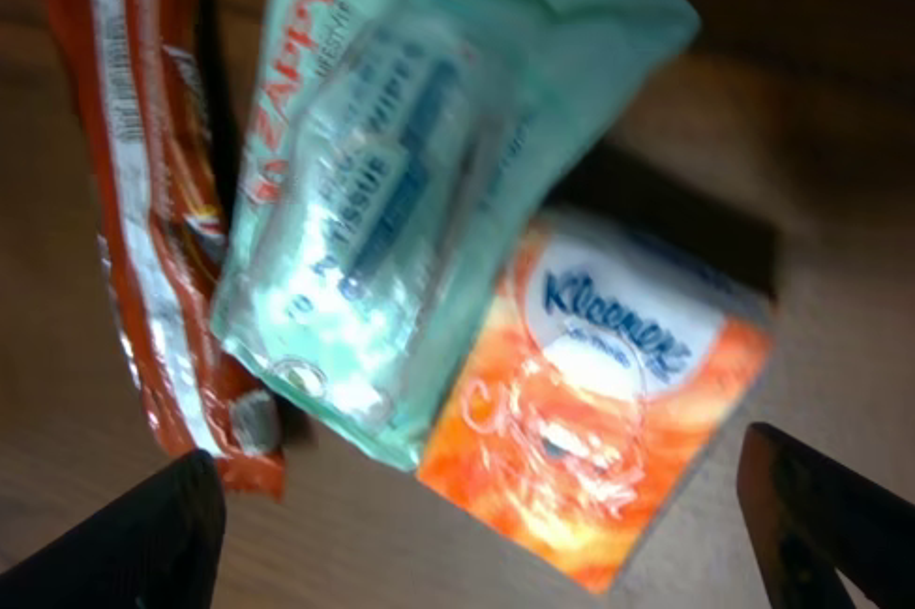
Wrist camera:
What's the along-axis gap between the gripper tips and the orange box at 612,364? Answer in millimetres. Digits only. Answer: 25
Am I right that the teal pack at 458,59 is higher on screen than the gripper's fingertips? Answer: yes
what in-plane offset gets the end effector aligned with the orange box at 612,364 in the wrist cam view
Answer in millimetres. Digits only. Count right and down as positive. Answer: +28, -7
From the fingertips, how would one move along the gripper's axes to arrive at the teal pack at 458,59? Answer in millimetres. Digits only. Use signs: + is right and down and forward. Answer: -1, -61, +35
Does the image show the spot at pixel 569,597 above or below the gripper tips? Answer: below
